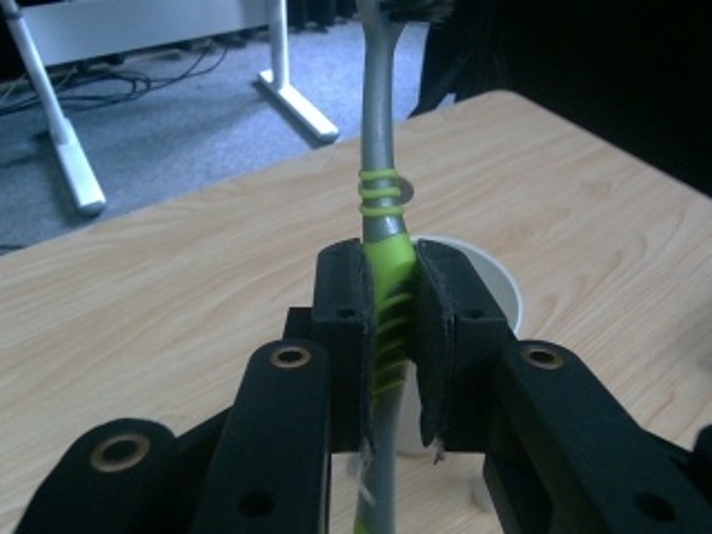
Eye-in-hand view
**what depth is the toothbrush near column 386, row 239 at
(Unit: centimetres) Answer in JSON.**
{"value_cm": 10.1}

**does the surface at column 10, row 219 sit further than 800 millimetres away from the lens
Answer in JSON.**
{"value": true}

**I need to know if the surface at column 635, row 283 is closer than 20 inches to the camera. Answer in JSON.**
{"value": true}

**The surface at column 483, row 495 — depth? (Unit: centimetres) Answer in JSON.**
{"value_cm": 24.4}

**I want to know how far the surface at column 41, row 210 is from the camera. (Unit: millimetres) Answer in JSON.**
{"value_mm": 1263}

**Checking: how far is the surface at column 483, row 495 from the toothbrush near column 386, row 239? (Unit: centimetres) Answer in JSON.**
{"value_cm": 19.6}

